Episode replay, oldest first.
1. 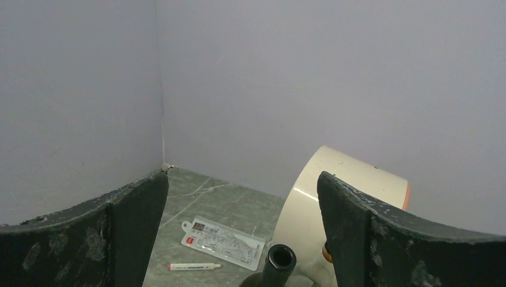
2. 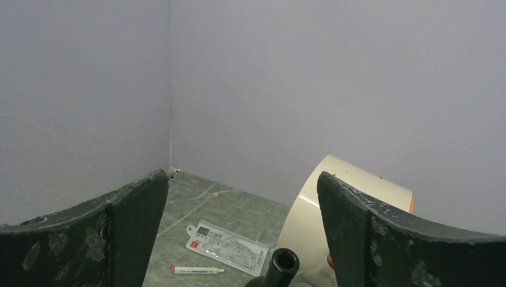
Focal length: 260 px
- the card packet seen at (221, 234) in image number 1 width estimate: 3.0in
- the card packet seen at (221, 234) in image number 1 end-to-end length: 7.5in
